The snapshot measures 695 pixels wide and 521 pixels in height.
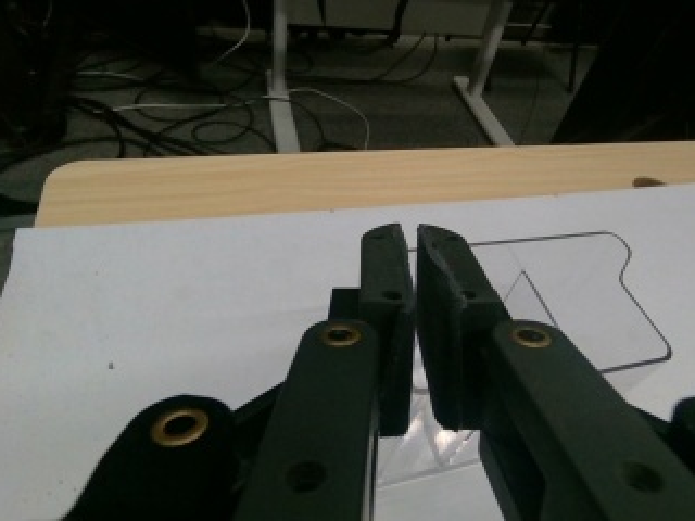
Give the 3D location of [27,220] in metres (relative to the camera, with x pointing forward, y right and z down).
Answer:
(1.136, -0.740, -0.093)

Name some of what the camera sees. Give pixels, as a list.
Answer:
- clear plastic organizer (570, 302)

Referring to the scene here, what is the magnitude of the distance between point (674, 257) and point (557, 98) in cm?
172.4

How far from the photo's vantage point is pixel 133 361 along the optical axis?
25.8cm

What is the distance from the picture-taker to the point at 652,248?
14.46 inches

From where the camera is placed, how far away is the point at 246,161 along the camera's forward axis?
413 millimetres

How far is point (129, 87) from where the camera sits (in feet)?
5.107

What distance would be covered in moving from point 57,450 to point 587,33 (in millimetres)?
2438

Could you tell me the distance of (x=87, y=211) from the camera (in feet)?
1.161

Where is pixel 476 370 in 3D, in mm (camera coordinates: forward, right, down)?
(81, 23, 19)

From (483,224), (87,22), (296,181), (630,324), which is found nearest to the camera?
(630,324)

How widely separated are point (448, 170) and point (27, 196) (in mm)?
1161

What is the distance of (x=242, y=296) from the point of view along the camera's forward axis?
29.4 cm

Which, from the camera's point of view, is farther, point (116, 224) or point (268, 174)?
point (268, 174)

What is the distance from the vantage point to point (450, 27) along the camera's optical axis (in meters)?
1.580

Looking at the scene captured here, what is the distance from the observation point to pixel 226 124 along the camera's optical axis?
1.491 m

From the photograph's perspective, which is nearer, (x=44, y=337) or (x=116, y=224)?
(x=44, y=337)

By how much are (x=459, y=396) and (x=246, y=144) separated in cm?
144.2
